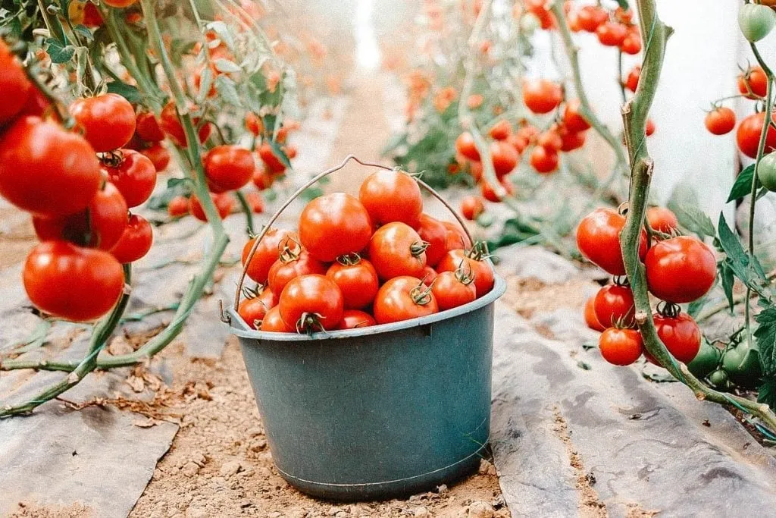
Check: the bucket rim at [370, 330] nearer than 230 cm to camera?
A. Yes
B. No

A

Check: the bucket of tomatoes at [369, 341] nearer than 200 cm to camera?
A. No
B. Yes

B

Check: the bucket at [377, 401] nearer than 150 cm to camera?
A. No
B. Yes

B

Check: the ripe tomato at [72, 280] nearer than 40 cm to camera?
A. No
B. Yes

A

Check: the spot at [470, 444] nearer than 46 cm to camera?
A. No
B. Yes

A

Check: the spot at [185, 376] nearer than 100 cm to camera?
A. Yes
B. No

B

